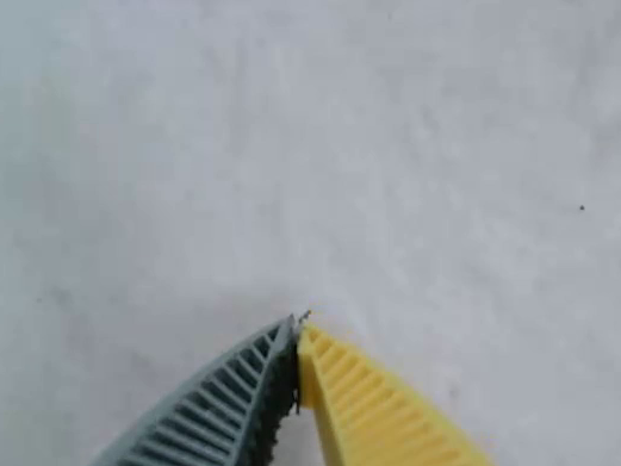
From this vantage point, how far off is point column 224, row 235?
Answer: 15 cm.
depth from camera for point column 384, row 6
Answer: 15 cm.
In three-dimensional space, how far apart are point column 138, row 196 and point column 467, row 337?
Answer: 10 cm.
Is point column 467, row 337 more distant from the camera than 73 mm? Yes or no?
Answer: Yes.
